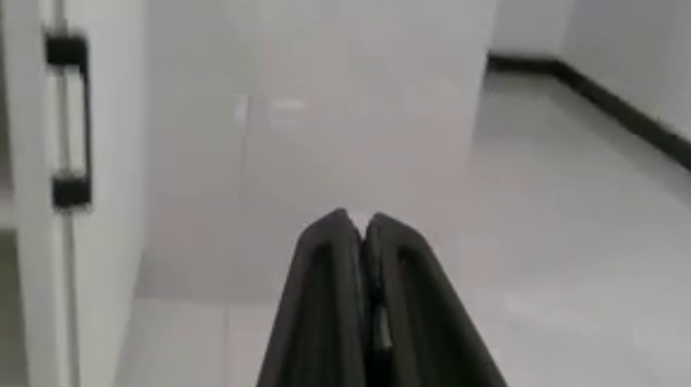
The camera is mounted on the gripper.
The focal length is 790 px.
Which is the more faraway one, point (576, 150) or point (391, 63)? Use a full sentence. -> Of point (576, 150) and point (391, 63), the more distant from the viewpoint is point (576, 150).
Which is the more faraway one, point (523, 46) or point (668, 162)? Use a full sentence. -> Of point (523, 46) and point (668, 162), the more distant from the viewpoint is point (523, 46).
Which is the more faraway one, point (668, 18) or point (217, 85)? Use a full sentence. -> Of point (668, 18) and point (217, 85), the more distant from the viewpoint is point (668, 18).
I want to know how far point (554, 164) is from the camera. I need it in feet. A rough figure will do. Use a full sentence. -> The camera sees point (554, 164) at a depth of 6 feet.
